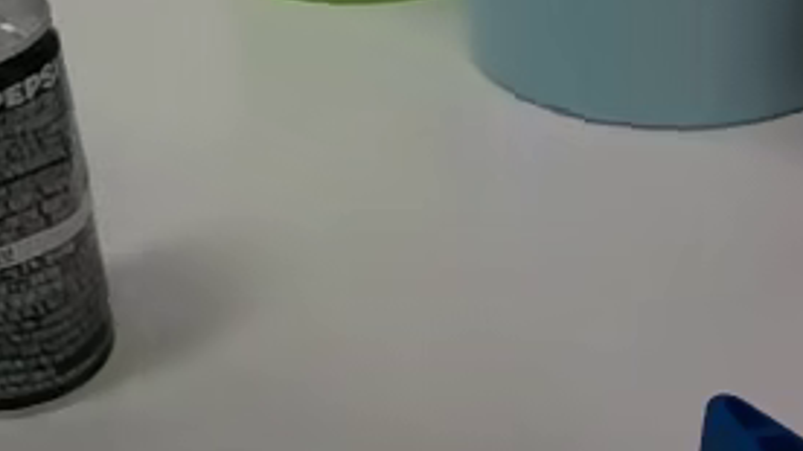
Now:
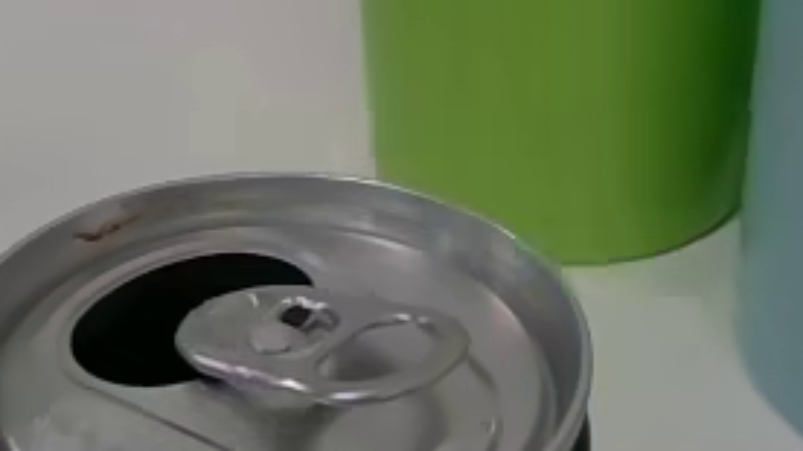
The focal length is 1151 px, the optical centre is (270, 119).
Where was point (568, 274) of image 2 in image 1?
[353, 12]
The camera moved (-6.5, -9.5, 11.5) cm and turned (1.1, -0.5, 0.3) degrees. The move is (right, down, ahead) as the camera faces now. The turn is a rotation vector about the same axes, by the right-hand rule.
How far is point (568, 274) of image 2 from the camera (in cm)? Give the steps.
In image 1: (353, 12)
Lens distortion: small
Without the rotation = (353, 12) rotated by (-1.1, 0.5, -0.3) degrees = (362, 34)
Disparity in y = 34 - 274 = -240 px
Pixels from centre = 34 - 119 = -85 px
Depth = (focal length * move down - pixels from centre * move ahead) / disparity = (1151 * (-9.5) - (-85) * 11.5) / (-240) = (-10934.5 - (-977.5)) / (-240) = -9957 / (-240) = 41.5 cm
